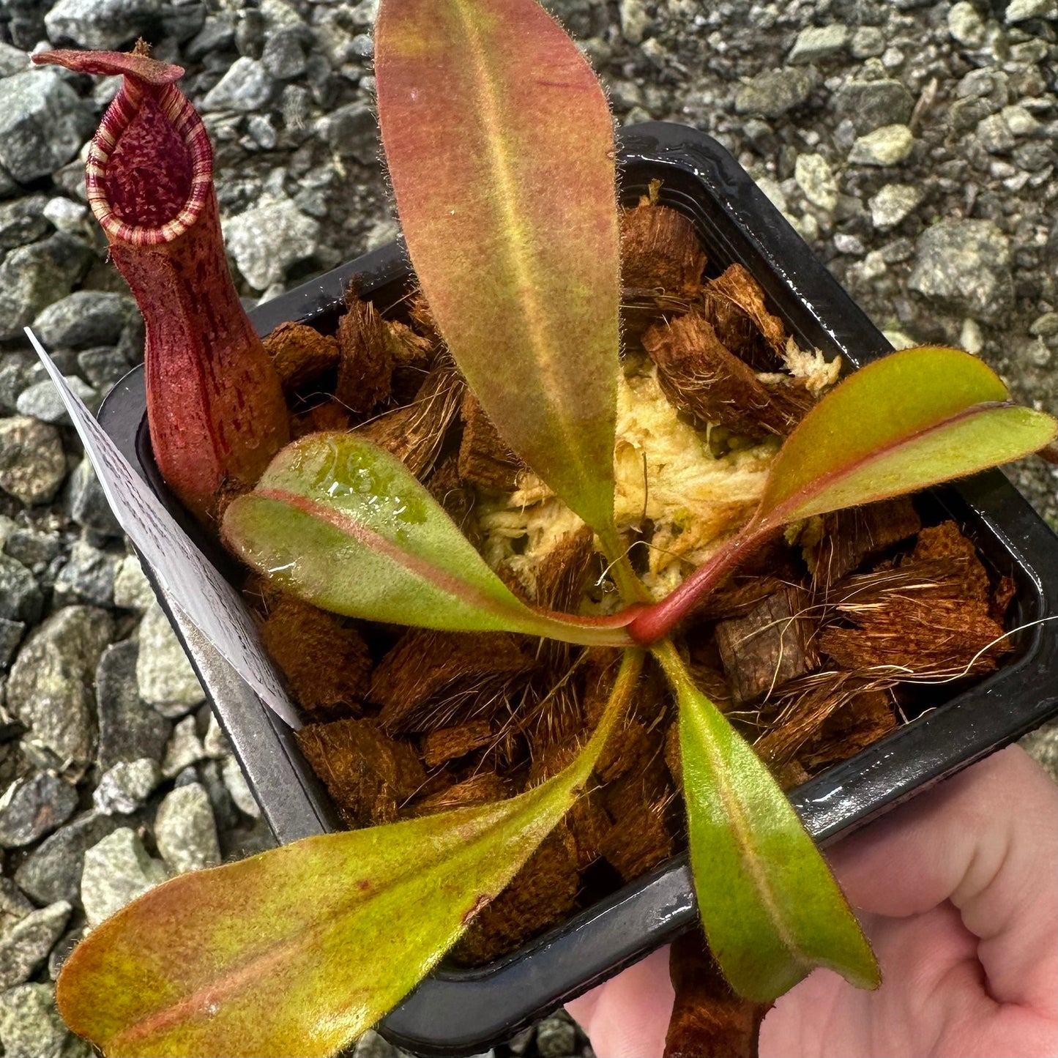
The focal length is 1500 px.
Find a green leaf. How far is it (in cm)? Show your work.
Position in the image: (379, 545)
Edge pixels: (245, 494), (627, 643)
Apparent size = sqrt((627 - 245)^2 + (643 - 494)^2) = 410 px
Real size: about 5.6 cm
Distance from the camera = focal length * real size / apparent size = 1500 * 5.6 / 410 = 20.5 cm
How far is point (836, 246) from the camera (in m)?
0.324
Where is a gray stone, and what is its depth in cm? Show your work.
Position in the image: (126, 711)
Edge pixels: (113, 644), (135, 760)
Apparent size = sqrt((135 - 113)^2 + (760 - 644)^2) = 118 px
Real size: about 2.3 cm
Distance from the camera = focal length * real size / apparent size = 1500 * 2.3 / 118 = 29.2 cm
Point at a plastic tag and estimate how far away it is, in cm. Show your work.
Position in the image: (175, 556)
Edge pixels: (25, 330), (295, 727)
Apparent size = sqrt((295 - 25)^2 + (727 - 330)^2) = 480 px
Real size: about 6.2 cm
Distance from the camera = focal length * real size / apparent size = 1500 * 6.2 / 480 = 19.4 cm
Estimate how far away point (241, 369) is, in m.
0.216
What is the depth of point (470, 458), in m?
0.225
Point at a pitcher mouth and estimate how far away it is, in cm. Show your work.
Position in the image: (148, 166)
Edge pixels: (142, 244), (157, 86)
Apparent size = sqrt((157 - 142)^2 + (244 - 86)^2) = 159 px
Real size: about 2.1 cm
Distance from the camera = focal length * real size / apparent size = 1500 * 2.1 / 159 = 19.8 cm
